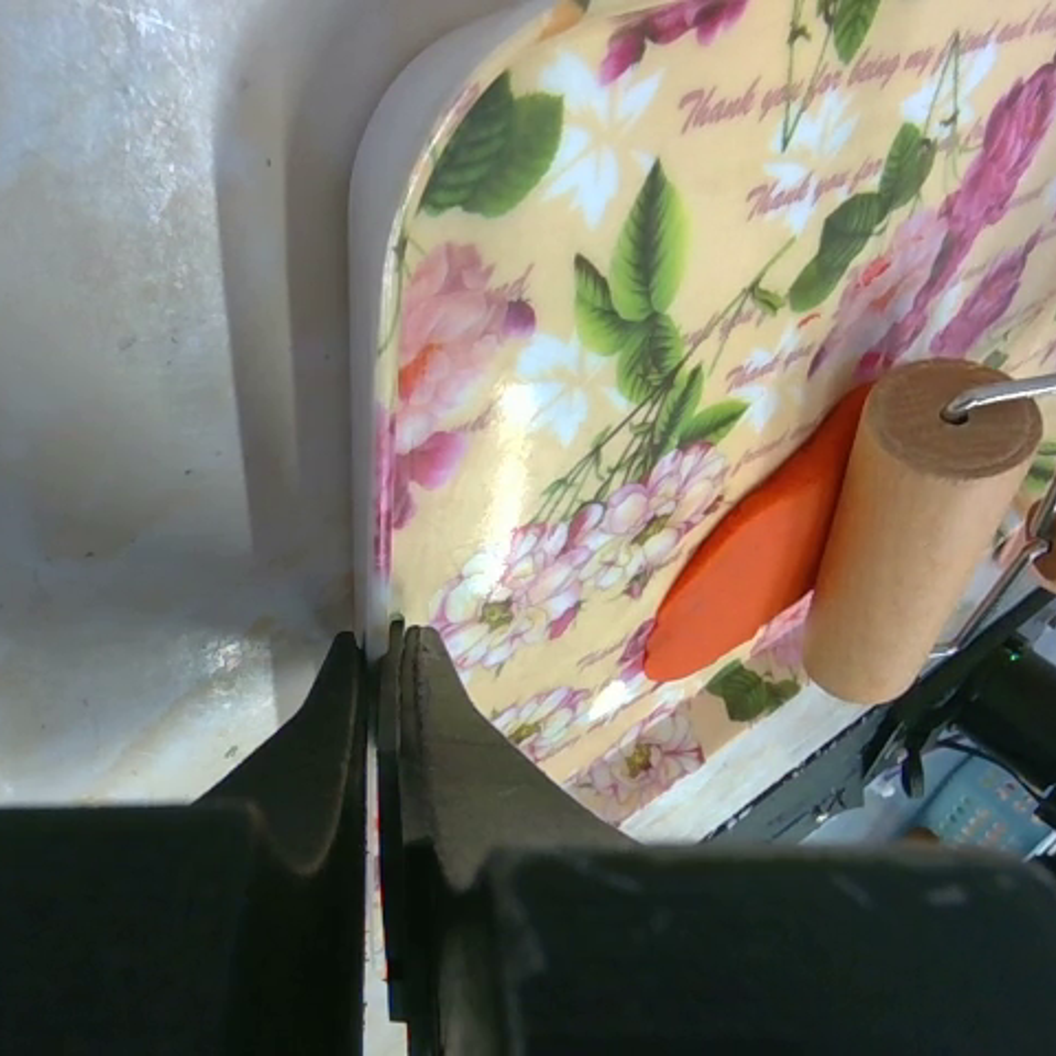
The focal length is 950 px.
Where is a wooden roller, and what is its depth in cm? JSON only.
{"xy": [936, 471], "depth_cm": 18.6}
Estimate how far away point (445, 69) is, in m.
0.10
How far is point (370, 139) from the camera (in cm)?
9.9
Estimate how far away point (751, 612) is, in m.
0.24
